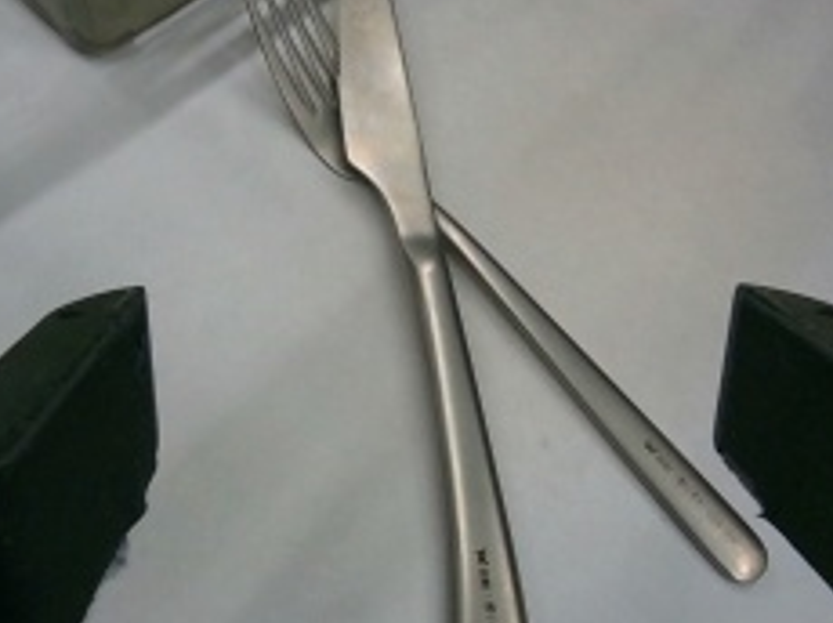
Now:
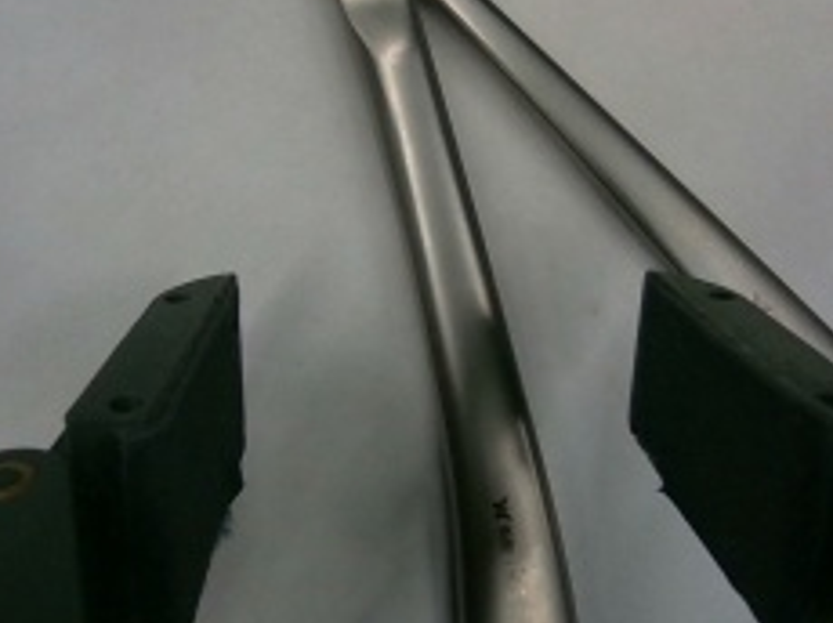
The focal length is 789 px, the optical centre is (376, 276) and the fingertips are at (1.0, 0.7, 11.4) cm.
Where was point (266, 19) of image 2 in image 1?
[350, 244]
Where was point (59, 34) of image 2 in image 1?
[221, 234]
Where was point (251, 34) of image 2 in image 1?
[340, 251]
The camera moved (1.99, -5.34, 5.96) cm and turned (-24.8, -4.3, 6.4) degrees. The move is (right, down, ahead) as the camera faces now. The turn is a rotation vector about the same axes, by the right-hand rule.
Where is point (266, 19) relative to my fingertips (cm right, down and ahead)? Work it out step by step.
Same point in image 1: (350, 244)
Lens distortion: small
Without the rotation = (350, 244) rotated by (24.8, 4.3, -6.4) degrees = (386, -127)
Disparity in y = -127 − 19 = -146 px
Pixels from centre = -127 − 276 = -403 px
Depth = (focal length × move down − pixels from centre × move ahead) ÷ disparity = (789 × (-5.34) − (-403) × 5.96) ÷ (-146) = (-4213.26 − (-2401.88)) ÷ (-146) = -1811.38 ÷ (-146) = 12.4 cm
Right of the camera = (x − centre x) × depth ÷ focal length = (266 − 376) × 12.4 ÷ 789 = -1.7 cm
Down from the camera = (y − centre y) × depth ÷ focal length = (19 − 276) × 12.4 ÷ 789 = -4.0 cm
From the fingertips = (right, down, depth) − fingertips = (-1.7, -4.0, 12.4) − (1.0, 0.7, 11.4) = (-2.7, -4.7, 1.0) cm
Between the fingers? no
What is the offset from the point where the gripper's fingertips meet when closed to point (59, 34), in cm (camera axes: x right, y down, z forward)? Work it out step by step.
Same point in image 1: (221, 234)
Lens distortion: small
Without the rotation = (221, 234) rotated by (24.8, 4.3, -6.4) degrees = (243, -120)
Disparity in x = 243 − 59 = 184 px
Pixels from centre = 243 − 376 = -133 px
Depth = (focal length × move right − pixels from centre × move ahead) ÷ disparity = (789 × 1.99 − (-133) × 5.96) ÷ 184 = (1570.11 − (-792.68)) ÷ 184 = 2362.79 ÷ 184 = 12.8 cm
Right of the camera = (x − centre x) × depth ÷ focal length = (59 − 376) × 12.8 ÷ 789 = -5.1 cm
Down from the camera = (y − centre y) × depth ÷ focal length = (34 − 276) × 12.8 ÷ 789 = -3.9 cm
From the fingertips = (right, down, depth) − fingertips = (-5.1, -3.9, 12.8) − (1.0, 0.7, 11.4) = (-6.1, -4.6, 1.4) cm
Between the fingers? no
